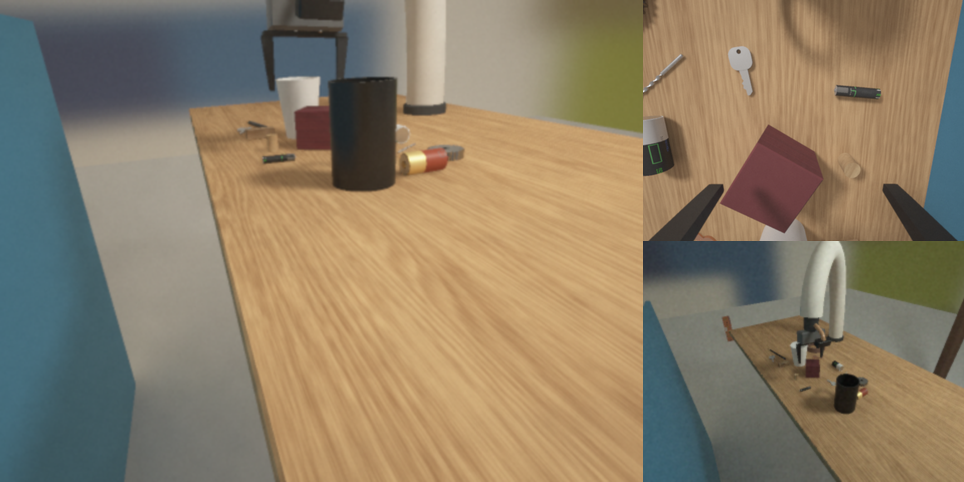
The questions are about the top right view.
### Give the depth of the cube at pixel (x=774, y=181) relative to the camera.
124 mm

### Checking: how far is the battery at pixel (x=857, y=92) from my camera right now?
161 mm

### Given 70 mm, is the cylinder at pixel (x=849, y=165) nearer the camera than that?
Nope

### Is the distance from the camera to pixel (x=888, y=222) smaller than the distance from the camera to pixel (x=695, y=47)?
Nope

### What's the distance from my viewpoint to the key at pixel (x=742, y=65)?
155 mm

### What's the camera's distance to pixel (x=779, y=64)?
161 mm

### Quick one: depth of pixel (x=860, y=234)?
209 mm

